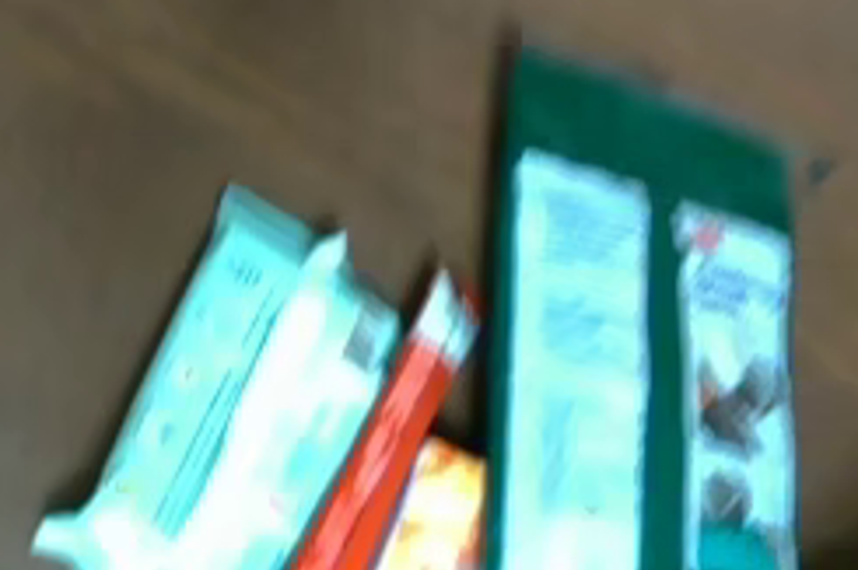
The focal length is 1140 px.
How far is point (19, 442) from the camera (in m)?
0.343
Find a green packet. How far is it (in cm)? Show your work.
Pixel: (264, 382)
Edges: (145, 377), (329, 477)
Size in pixels = sqrt((329 - 145)^2 + (477 - 377)^2) = 209 px
Real size: about 6.4 cm
Depth = focal length * real size / size in pixels = 1140 * 6.4 / 209 = 34.9 cm
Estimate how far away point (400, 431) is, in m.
0.356
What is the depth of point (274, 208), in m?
0.381
